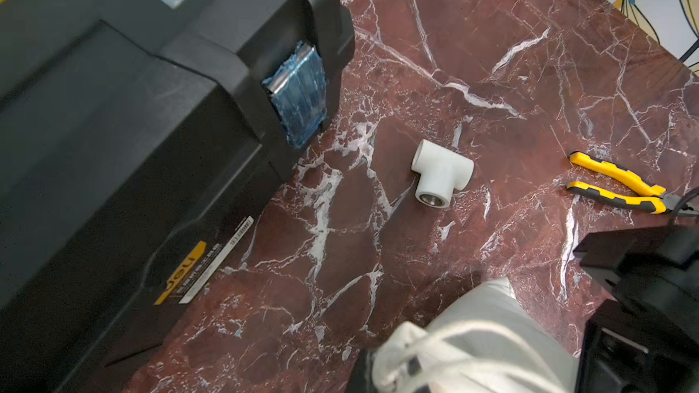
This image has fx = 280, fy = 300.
fingertip-to-white pipe fitting lateral offset: Right 2.4in.
depth reading for the white pipe fitting: 11.6in.
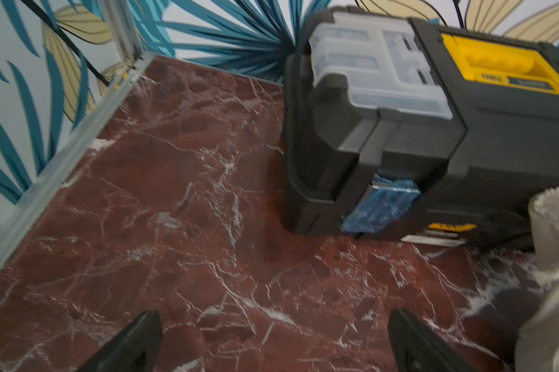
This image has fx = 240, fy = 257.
fingertip-to-toolbox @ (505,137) lateral offset: Right 7.0in.
depth reading for the toolbox: 7.2in.
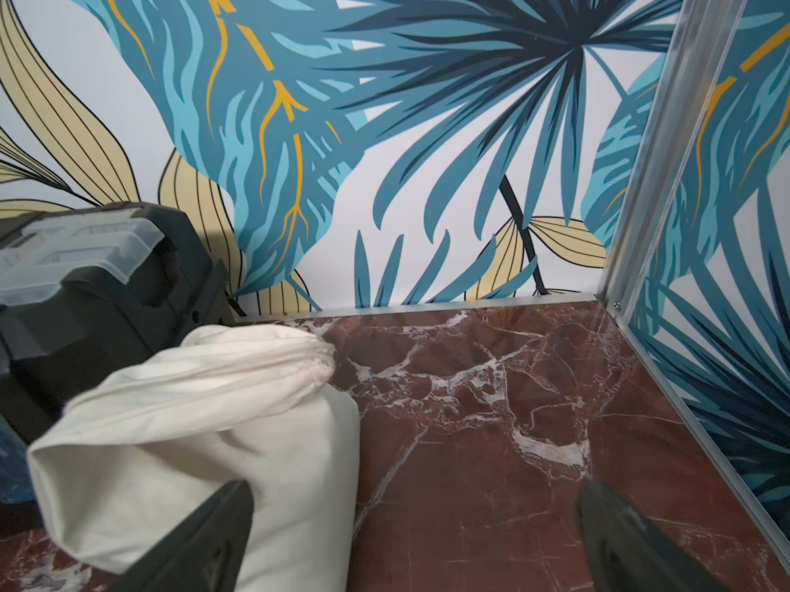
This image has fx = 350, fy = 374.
fingertip-to-black toolbox @ (36,297) lateral offset: Left 8.8in.
depth reading for the black toolbox @ (36,297): 8.0in.
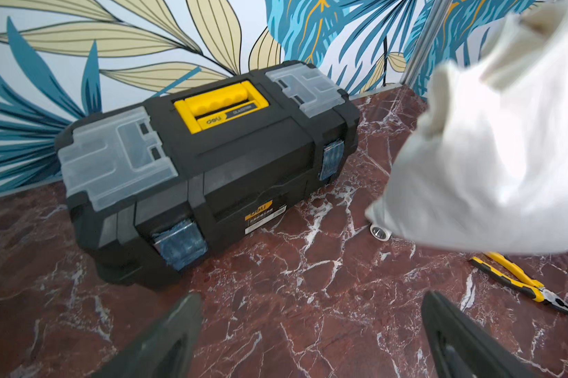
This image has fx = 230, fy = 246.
fingertip-to-black toolbox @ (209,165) lateral offset: Left 4.8in.
depth reading for the black toolbox: 11.0in.
